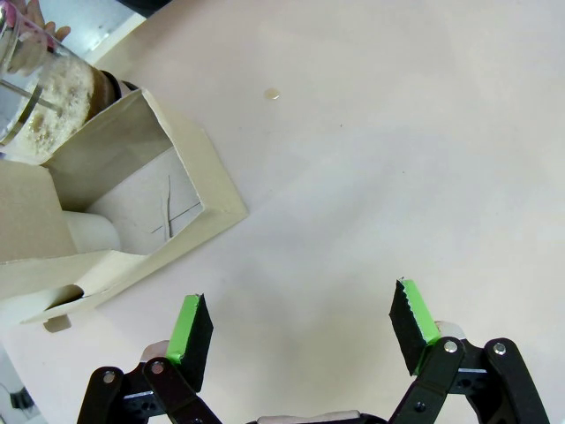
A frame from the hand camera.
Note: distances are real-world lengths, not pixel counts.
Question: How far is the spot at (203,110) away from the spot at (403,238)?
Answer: 19.2 cm

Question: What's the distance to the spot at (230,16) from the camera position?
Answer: 26.0 cm

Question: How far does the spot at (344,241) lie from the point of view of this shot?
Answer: 23.6 cm

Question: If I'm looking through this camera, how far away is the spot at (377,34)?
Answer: 24.1 cm

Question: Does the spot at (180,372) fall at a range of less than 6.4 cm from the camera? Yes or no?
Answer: No

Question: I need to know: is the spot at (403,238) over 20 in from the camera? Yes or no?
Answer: No

